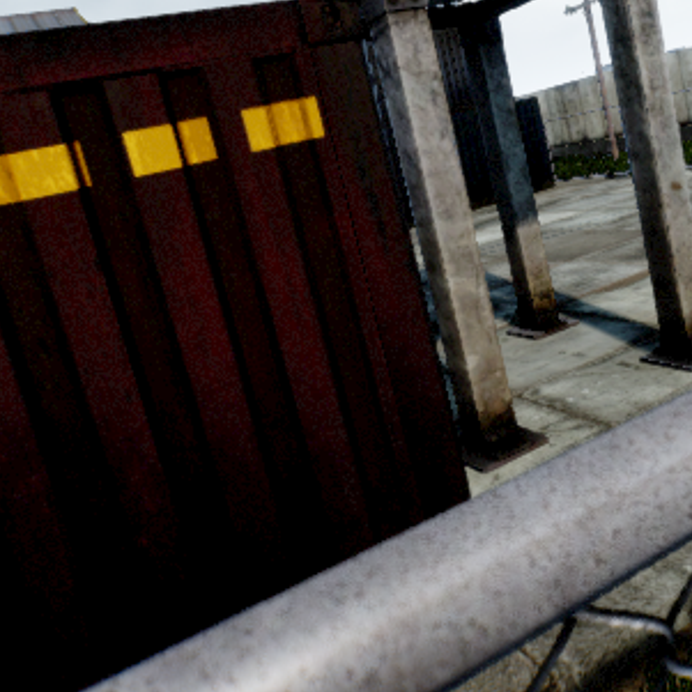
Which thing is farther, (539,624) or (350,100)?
(350,100)

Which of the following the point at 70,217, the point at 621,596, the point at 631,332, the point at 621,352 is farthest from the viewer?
the point at 631,332

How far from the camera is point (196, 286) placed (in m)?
2.82

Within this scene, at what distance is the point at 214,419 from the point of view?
2.93 metres

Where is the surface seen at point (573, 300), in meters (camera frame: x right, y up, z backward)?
(2.92, 0.61, -9.15)

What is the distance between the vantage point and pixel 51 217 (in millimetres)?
2607

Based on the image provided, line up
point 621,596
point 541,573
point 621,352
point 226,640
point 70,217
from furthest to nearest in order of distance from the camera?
point 621,352 > point 621,596 > point 70,217 > point 541,573 > point 226,640

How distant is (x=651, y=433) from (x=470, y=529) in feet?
0.37

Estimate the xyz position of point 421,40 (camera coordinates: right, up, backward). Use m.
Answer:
(0.52, 2.09, -4.80)

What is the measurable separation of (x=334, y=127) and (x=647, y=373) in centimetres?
438

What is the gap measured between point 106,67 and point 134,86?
11 cm

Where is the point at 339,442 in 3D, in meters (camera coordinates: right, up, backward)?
(-0.02, -0.39, -3.14)

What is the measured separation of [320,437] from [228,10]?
5.64ft

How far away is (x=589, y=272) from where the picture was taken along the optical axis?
10396 millimetres

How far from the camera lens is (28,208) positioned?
2.58 metres

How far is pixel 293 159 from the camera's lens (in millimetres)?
2915

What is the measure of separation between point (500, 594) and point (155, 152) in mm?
2628

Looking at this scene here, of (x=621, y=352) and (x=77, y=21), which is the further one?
(x=77, y=21)

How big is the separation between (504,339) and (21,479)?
20.8ft

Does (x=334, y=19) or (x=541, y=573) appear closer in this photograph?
(x=541, y=573)

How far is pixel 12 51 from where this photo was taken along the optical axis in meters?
2.48

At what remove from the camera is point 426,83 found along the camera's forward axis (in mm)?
4854

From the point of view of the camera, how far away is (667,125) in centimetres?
571
